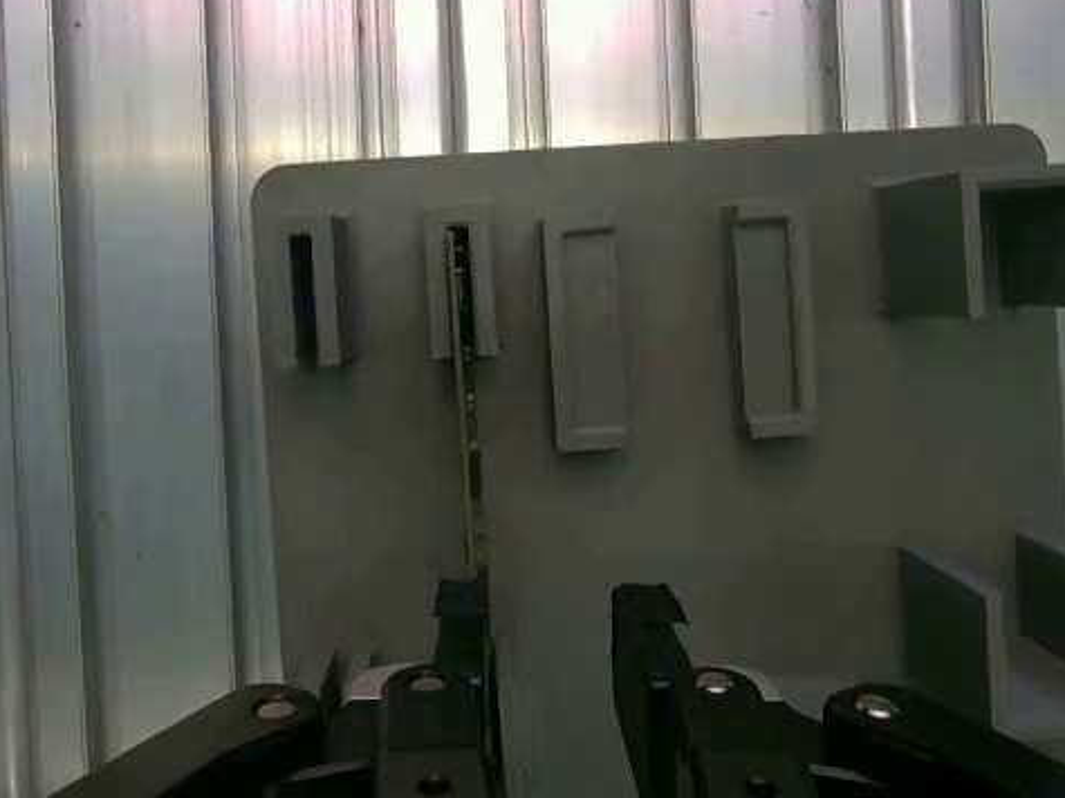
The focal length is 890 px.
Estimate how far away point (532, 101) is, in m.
0.236
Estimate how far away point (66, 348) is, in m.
0.231
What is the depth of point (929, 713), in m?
0.107
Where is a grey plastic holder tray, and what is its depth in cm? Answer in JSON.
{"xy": [767, 370], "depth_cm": 21.9}
